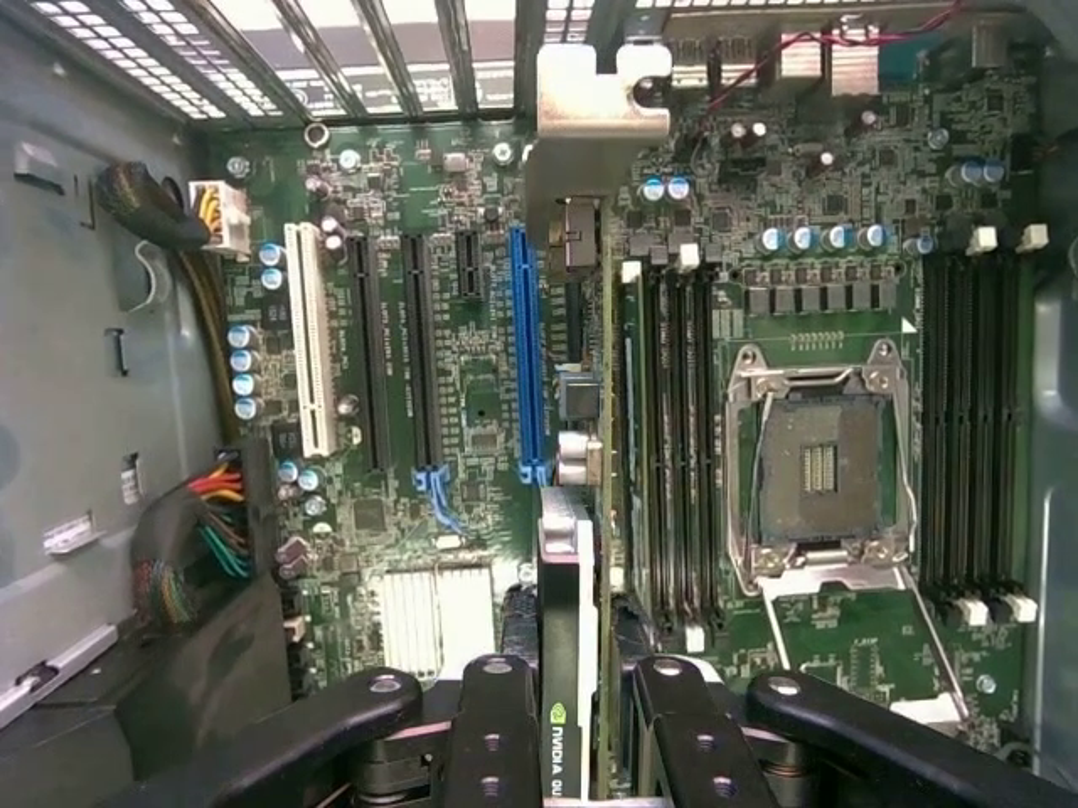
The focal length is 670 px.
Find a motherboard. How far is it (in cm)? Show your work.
Position in the image: (821, 298)
Edge pixels: (269, 440), (1026, 406)
Apparent size = sqrt((1026 - 269)**2 + (440 - 406)**2) = 758 px
True size ~ 30.5 cm
Depth = focal length * true size / apparent size = 670 * 30.5 / 758 = 27.0 cm
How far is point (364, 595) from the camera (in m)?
0.267
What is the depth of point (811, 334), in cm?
26.3
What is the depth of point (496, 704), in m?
0.093
